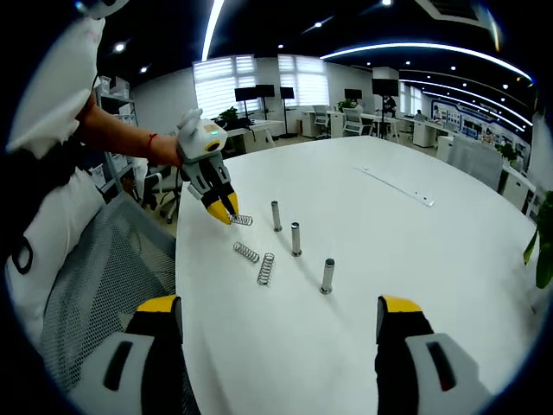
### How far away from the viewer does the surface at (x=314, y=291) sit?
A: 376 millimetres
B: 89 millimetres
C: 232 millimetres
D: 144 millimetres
C

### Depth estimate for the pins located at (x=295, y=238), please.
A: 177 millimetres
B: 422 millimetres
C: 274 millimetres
C

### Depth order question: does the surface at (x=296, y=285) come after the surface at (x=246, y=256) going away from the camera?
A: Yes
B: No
B

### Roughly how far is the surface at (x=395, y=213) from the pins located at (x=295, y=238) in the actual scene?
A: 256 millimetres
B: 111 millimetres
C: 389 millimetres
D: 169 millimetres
A

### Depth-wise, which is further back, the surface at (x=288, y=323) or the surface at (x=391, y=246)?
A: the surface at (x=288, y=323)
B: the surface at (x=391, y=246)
B

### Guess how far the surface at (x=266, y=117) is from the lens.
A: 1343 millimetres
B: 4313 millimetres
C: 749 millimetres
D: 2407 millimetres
B

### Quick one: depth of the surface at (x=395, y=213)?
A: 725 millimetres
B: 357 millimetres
B

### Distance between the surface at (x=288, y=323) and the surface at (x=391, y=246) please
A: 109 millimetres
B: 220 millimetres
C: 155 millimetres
B

